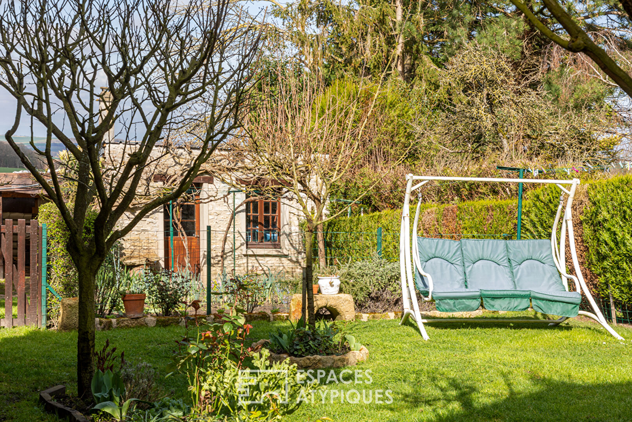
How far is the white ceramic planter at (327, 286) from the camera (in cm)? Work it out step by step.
Opposite edges: (318, 283), (340, 283)
Actual size ≈ 32.4 cm
Size in pixels = 340 - 318 = 22 px
Focal length ≈ 480 px
Depth = focal length × actual size / size in pixels = 480 × 32.4 / 22 = 706.9 cm
